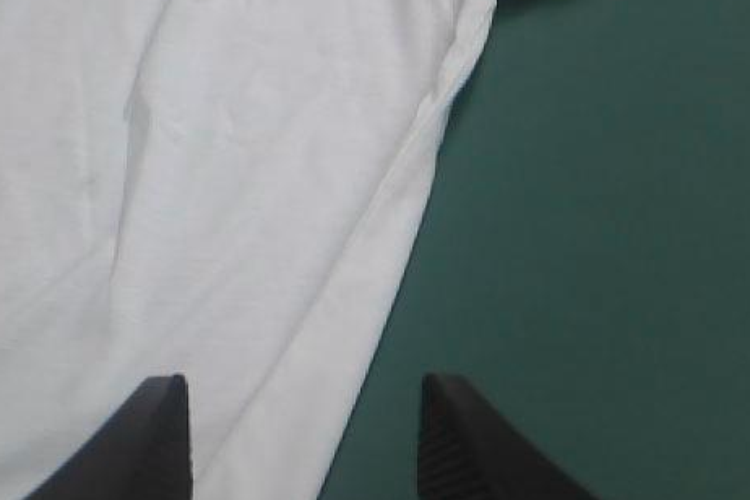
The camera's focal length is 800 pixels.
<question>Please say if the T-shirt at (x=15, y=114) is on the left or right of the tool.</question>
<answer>left</answer>
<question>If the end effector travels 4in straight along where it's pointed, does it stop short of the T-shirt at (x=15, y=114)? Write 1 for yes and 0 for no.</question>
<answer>1</answer>
